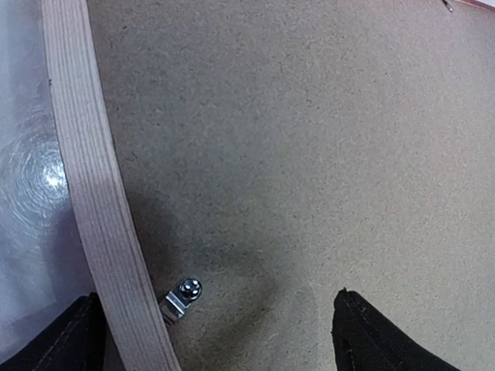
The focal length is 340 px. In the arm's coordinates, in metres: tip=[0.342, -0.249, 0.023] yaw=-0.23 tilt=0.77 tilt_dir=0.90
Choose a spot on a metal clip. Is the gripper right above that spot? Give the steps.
Metal clip: at (185, 293)
Going straight down, the gripper lands at: (209, 309)
Offset right in the image ≈ -0.008 m
Offset up in the image ≈ 0.006 m
Image right, in the arm's axes = (cos(yaw), sin(yaw)) = (cos(-0.23), sin(-0.23)) = (0.974, -0.228)
Image up, in the arm's axes = (-sin(yaw), cos(yaw)) = (0.228, 0.974)
Move = offset right × image right + offset up × image up = -0.008 × (0.974, -0.228) + 0.006 × (0.228, 0.974) = (-0.006, 0.008) m
Goal = tip + move = (0.342, -0.249) + (-0.006, 0.008) = (0.336, -0.241) m
Length of the move = √((-0.006)² + 0.008²) = 0.010 m
Lined up (within 0.02 m)? 0.010 < 0.02, so yes
